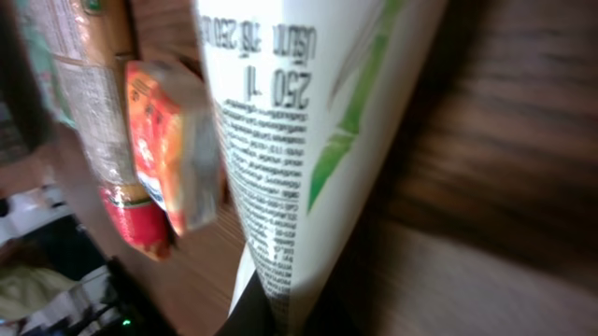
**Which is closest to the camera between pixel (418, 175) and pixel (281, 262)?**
pixel (281, 262)

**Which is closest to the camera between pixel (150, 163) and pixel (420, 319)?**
pixel (420, 319)

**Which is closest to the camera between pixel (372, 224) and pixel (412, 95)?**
pixel (412, 95)

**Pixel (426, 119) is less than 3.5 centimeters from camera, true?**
no

